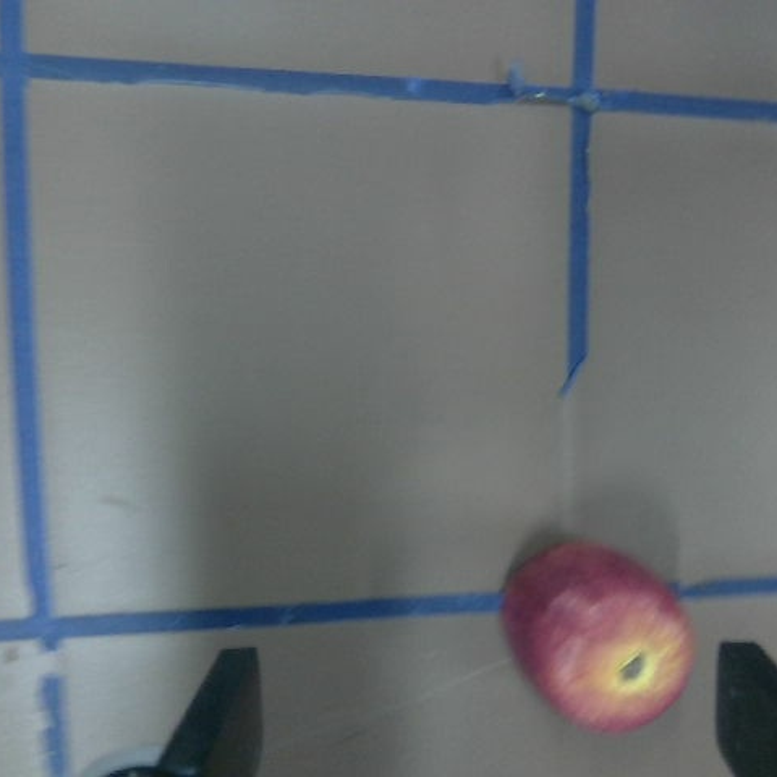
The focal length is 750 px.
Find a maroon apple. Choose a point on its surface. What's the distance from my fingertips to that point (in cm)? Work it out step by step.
Where the fingertips would meet: pixel (483, 660), depth ~ 16.0 cm
Maroon apple: pixel (599, 632), depth ~ 30.3 cm
Forward = object depth - fingertip depth = 30.3 - 16.0 = 14.3 cm
Right of the fingertips ~ 5.8 cm
Down from the fingertips ~ 4.0 cm
Distance = sqrt(forward**2 + right**2 + down**2) = sqrt(14.3**2 + 5.8**2 + 4.0**2) = 15.9 cm
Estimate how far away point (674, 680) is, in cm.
30.6
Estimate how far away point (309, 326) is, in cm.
33.3
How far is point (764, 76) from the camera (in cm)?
35.8
